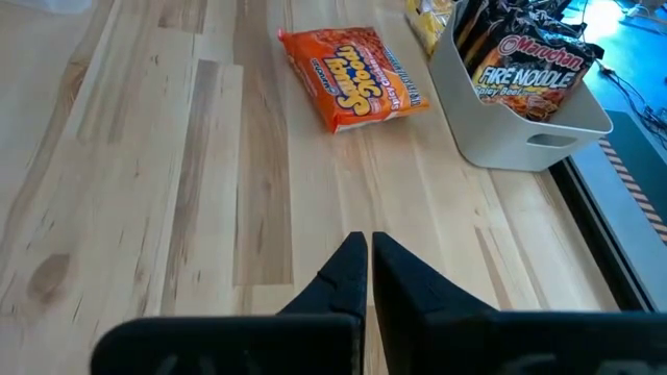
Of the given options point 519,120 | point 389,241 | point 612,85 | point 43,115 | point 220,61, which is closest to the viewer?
point 389,241

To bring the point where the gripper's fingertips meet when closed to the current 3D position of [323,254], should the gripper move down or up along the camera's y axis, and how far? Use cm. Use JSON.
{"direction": "down", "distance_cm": 3.5}

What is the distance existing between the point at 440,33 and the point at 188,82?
0.320 meters

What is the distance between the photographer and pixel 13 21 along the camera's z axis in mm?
298

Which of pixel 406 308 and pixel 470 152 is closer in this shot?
pixel 406 308

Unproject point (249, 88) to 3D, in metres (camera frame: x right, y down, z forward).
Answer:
(-0.090, -0.101, 0.340)

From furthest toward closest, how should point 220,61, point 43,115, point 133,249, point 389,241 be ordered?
point 220,61, point 43,115, point 133,249, point 389,241

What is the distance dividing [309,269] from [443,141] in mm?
219

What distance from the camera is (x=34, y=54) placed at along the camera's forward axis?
287mm

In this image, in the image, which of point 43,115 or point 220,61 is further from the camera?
point 220,61

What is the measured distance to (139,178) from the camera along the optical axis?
0.846ft

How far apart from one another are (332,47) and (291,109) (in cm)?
8.0

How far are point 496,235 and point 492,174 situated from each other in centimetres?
7.8

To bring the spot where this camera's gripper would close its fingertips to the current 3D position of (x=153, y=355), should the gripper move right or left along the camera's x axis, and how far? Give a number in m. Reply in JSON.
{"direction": "left", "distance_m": 0.030}

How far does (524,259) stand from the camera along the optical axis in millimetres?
327

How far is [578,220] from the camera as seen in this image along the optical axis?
14.73 inches

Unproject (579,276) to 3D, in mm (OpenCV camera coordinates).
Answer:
(241, 89, 336)

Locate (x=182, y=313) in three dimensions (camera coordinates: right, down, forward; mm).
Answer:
(-102, 82, 220)

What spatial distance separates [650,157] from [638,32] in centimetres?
199.5

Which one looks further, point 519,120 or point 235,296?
point 519,120

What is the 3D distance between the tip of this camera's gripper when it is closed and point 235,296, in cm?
16.1

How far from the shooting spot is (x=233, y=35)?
373 millimetres

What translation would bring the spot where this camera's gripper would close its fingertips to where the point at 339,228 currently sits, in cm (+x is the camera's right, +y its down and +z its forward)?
(-1.1, 1.6, 17.7)

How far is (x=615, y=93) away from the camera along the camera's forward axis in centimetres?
251.3

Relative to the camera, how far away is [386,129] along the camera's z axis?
36.5 cm

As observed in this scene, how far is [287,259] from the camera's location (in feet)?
0.850

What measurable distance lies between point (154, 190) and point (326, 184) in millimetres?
138
